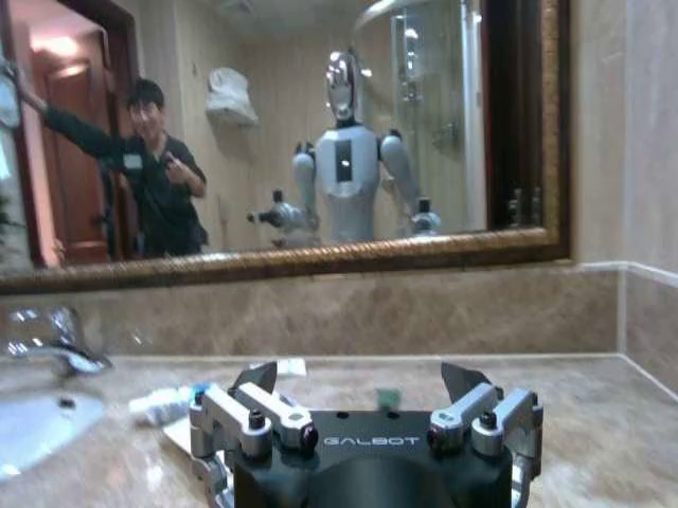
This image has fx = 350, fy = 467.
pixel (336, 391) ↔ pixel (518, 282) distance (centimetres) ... 36.1
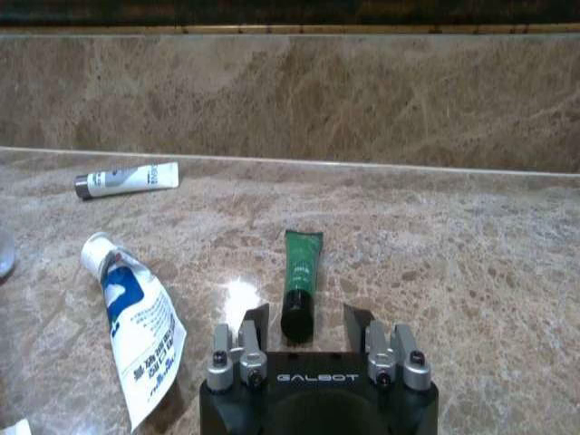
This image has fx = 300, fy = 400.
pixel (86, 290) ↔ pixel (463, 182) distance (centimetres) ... 41.6
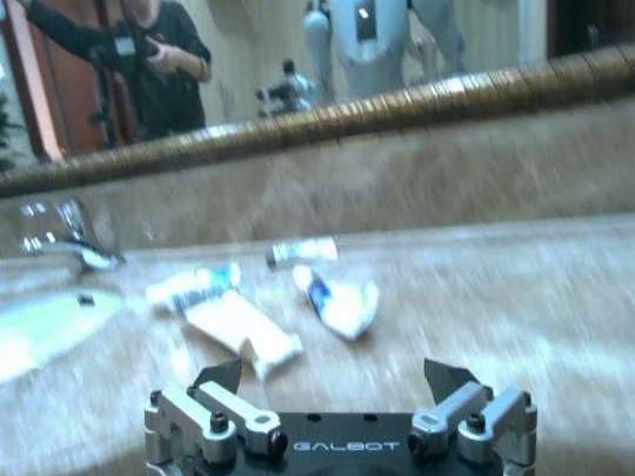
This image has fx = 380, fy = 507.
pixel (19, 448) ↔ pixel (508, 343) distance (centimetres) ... 46.6
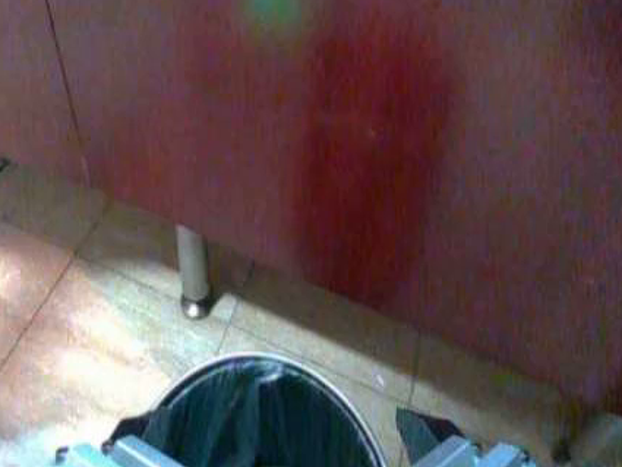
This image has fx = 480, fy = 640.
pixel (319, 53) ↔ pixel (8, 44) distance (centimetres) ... 38.8
